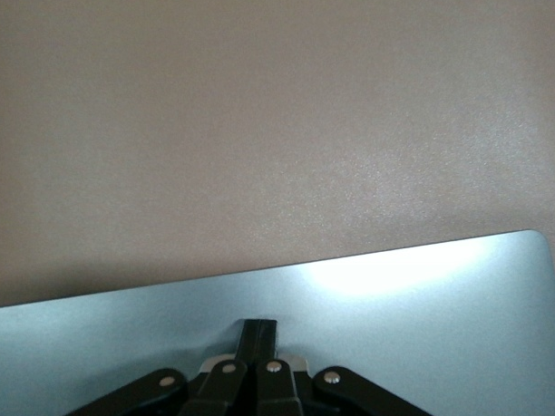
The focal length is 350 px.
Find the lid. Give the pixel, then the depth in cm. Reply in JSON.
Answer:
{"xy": [426, 304], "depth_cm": 17.6}

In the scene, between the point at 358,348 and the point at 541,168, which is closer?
the point at 358,348

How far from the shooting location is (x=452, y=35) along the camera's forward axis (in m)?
0.198

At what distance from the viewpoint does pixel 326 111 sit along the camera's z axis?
0.188 m

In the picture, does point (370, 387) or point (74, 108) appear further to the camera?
point (74, 108)

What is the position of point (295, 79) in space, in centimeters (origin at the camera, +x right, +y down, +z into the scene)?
(1.0, -6.9, 18.9)

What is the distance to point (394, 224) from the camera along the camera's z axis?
184mm

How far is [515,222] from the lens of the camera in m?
0.188

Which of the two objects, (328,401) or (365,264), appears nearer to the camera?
(328,401)

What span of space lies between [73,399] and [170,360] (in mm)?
46

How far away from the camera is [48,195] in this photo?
0.174m

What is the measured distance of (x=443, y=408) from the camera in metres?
0.170

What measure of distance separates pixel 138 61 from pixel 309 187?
111 millimetres

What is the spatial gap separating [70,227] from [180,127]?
7.4cm

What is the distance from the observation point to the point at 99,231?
6.83 inches

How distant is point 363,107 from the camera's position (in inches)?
7.46

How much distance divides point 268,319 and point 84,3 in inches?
7.46

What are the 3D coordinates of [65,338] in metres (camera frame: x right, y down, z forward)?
(-0.098, 0.060, 0.162)
